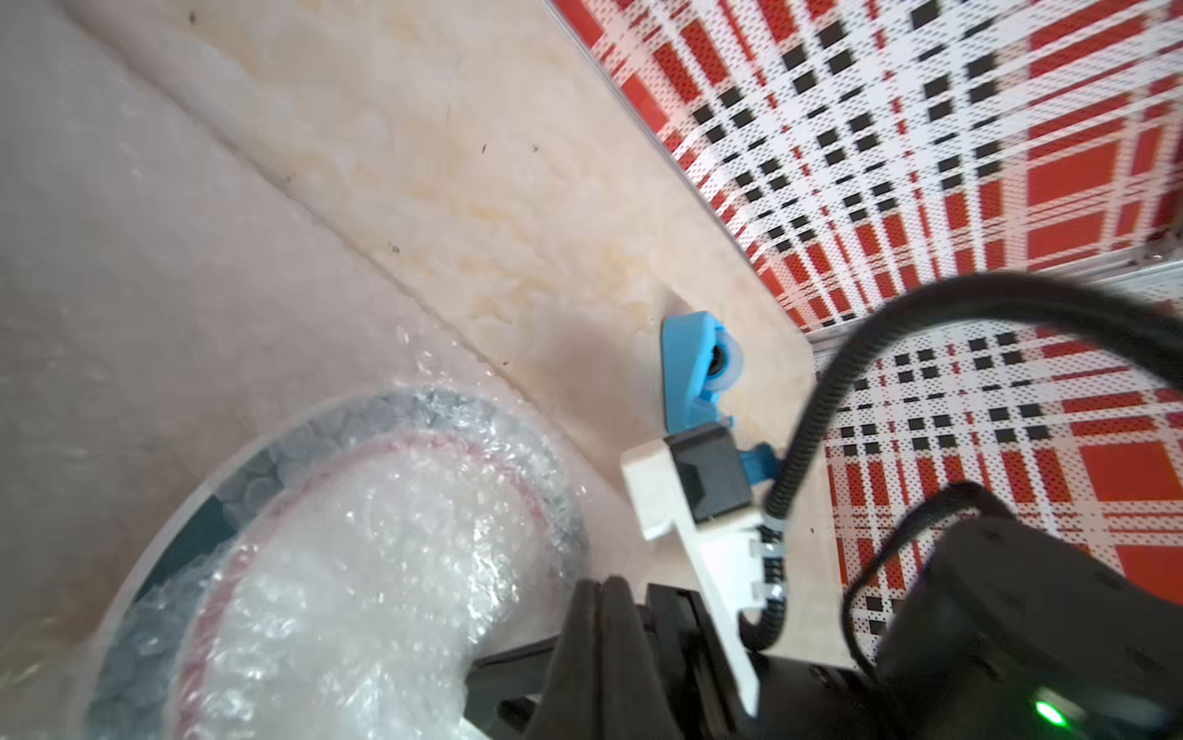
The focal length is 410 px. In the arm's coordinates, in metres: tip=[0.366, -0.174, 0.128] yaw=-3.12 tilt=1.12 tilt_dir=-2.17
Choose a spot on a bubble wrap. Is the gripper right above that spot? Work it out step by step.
Bubble wrap: at (404, 559)
Spot straight below the gripper: (379, 572)
Offset right in the picture ≈ 0.009 m
Offset up in the picture ≈ 0.004 m
Picture right, in the arm's axes = (cos(yaw), sin(yaw)) = (cos(-3.12), sin(-3.12)) = (-1.000, -0.022)
Picture up, in the arm's axes = (-sin(yaw), cos(yaw)) = (0.022, -1.000)
Move = offset right × picture right + offset up × picture up = 0.009 × (-1.000, -0.022) + 0.004 × (0.022, -1.000) = (-0.009, -0.004) m
New position = tip + move = (0.366, -0.174) + (-0.009, -0.004) = (0.357, -0.178) m
Distance to move = √((-0.009)² + (-0.004)²) = 0.010 m
Lined up (within 0.02 m)? 0.010 < 0.02, so yes
